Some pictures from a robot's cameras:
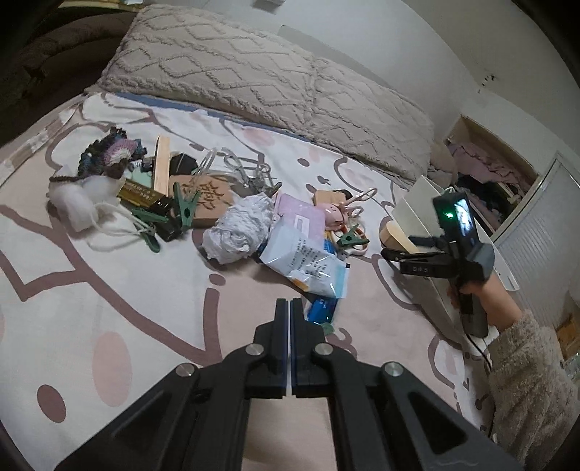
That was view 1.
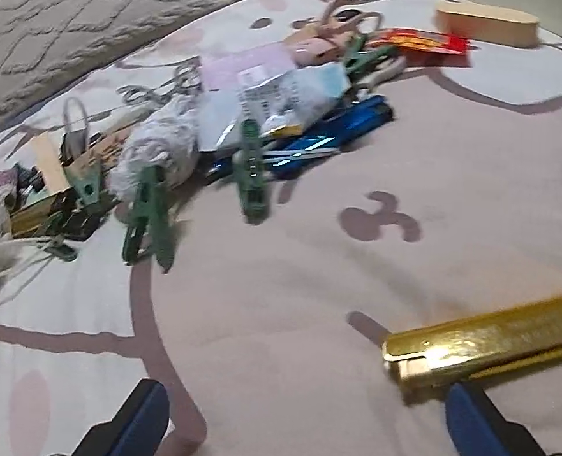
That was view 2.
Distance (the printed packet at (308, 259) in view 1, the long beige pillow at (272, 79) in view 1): 58.9 cm.
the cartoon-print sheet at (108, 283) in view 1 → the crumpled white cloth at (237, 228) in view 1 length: 11.6 cm.
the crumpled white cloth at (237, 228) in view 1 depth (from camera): 18.3 cm.
